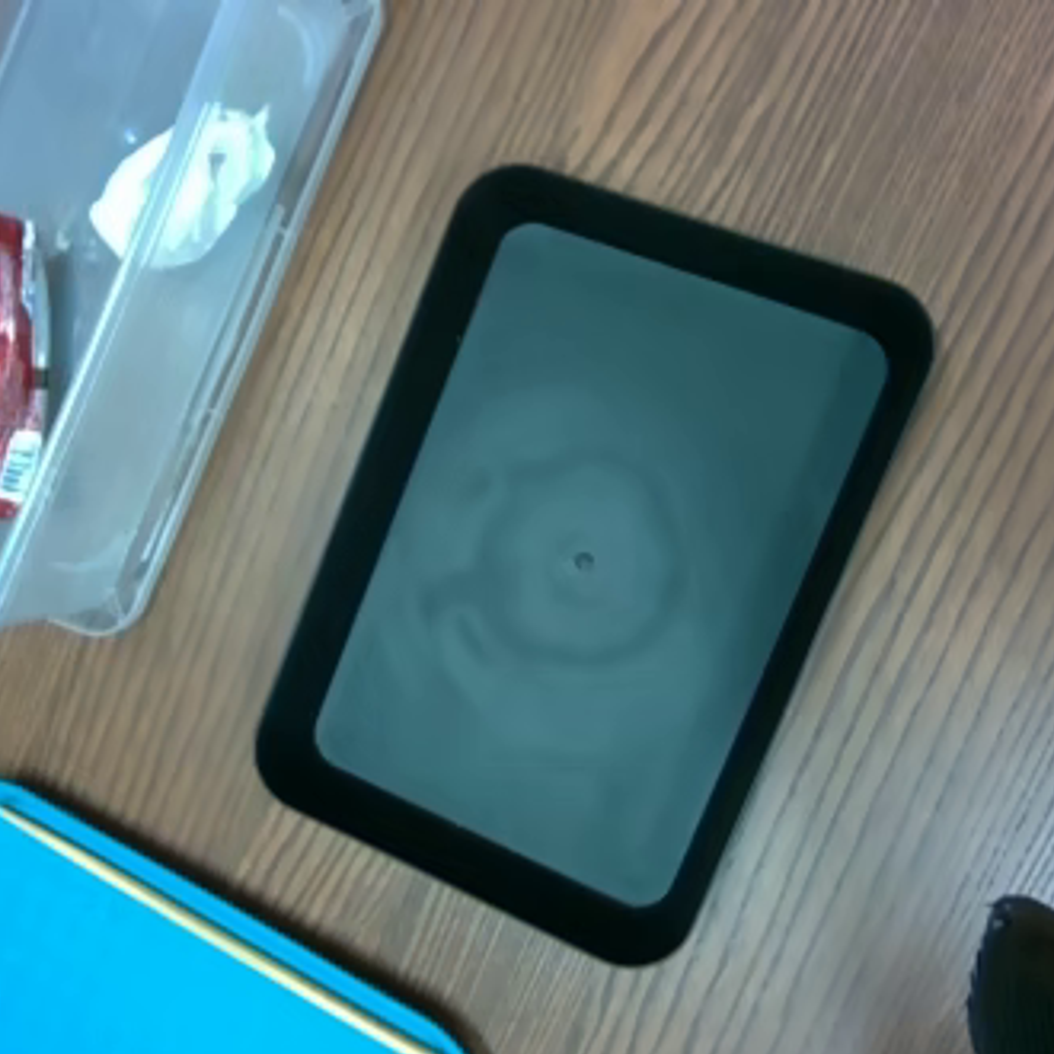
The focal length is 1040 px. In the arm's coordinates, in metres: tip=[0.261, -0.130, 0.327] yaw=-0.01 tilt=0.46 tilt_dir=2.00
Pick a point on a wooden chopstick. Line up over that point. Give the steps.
Wooden chopstick: at (202, 927)
Spot straight below the gripper: (650, 646)
Offset right in the image ≈ -0.199 m
Offset up in the image ≈ -0.132 m
Image right, in the arm's axes = (cos(yaw), sin(yaw)) = (cos(-0.01), sin(-0.01)) = (1.000, -0.010)
Image up, in the arm's axes = (-sin(yaw), cos(yaw)) = (0.010, 1.000)
Move = offset right * image right + offset up * image up = -0.199 * (1.000, -0.010) + (-0.132) * (0.010, 1.000) = (-0.200, -0.130) m
Target = tip + move = (0.261, -0.130) + (-0.200, -0.130) = (0.061, -0.260) m
Length of the move = sqrt((-0.200)^2 + (-0.130)^2) = 0.239 m
Lined up already (within 0.02 m)? 0.239 >= 0.02, so no
